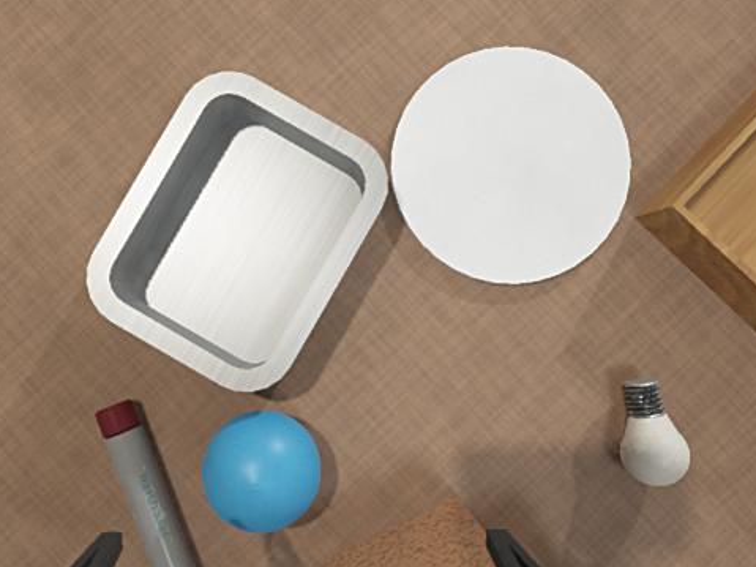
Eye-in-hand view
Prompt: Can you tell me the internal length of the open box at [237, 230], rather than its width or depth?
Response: roughly 3.0 inches

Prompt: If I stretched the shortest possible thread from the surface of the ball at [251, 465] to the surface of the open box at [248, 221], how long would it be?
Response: roughly 0.3 inches

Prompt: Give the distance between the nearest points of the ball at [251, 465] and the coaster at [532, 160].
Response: roughly 3.1 inches

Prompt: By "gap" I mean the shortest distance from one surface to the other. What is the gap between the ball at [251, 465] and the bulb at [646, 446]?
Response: roughly 4.2 inches

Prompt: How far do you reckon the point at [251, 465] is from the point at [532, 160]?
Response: roughly 5.8 inches

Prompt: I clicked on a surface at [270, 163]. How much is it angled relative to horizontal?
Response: roughly 0 degrees

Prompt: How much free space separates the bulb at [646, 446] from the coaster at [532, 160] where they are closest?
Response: roughly 1.8 inches

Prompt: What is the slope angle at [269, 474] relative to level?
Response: roughly 16 degrees

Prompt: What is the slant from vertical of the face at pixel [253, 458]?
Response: roughly 66 degrees

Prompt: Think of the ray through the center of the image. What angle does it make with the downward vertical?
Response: roughly 5 degrees

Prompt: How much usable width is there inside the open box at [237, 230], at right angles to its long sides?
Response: roughly 2.3 inches

